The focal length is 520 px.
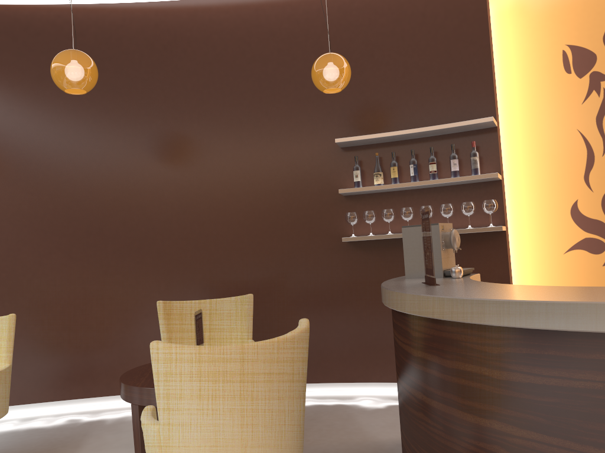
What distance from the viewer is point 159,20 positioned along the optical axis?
5017 millimetres

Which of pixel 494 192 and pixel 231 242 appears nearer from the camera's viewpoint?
pixel 494 192

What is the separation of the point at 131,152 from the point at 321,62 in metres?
2.15

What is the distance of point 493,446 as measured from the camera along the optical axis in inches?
80.4

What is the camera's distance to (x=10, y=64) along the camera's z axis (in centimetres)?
487

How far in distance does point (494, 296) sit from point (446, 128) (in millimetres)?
2514

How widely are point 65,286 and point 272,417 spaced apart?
3.45 metres

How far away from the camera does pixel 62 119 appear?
193 inches

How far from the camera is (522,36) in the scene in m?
4.96

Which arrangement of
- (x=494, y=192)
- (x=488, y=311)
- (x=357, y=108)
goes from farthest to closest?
(x=357, y=108)
(x=494, y=192)
(x=488, y=311)

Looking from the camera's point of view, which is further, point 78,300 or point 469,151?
point 78,300

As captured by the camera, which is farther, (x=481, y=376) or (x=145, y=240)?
(x=145, y=240)

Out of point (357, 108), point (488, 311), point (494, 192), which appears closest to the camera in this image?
point (488, 311)

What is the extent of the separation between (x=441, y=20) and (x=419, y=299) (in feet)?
10.3

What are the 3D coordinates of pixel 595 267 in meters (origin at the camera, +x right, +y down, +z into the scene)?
(2.58, 0.36, 4.60)

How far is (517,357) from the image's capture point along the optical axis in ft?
6.38

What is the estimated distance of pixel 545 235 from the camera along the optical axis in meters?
4.85

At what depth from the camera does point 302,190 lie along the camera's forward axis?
4.87 meters

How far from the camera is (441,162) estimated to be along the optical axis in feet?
14.9

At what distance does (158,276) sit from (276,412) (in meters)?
3.09

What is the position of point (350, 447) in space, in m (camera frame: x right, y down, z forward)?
(0.32, 1.47, 3.48)

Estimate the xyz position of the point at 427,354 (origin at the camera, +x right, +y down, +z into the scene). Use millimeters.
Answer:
(569, 585, 2387)

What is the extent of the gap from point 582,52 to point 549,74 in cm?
31
